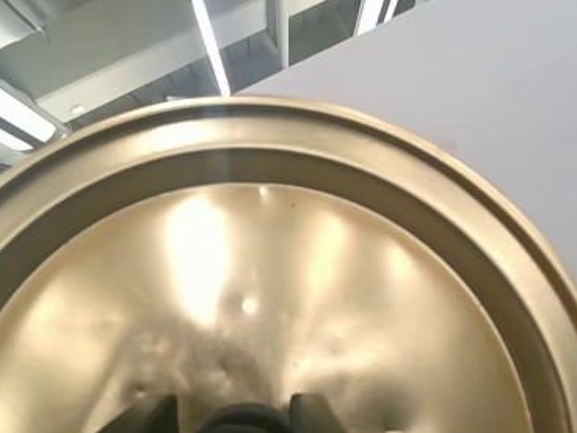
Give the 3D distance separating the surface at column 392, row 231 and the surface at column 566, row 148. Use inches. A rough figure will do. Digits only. 10
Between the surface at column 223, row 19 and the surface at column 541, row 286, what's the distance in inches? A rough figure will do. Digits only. 105
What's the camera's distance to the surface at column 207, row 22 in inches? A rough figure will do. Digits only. 104
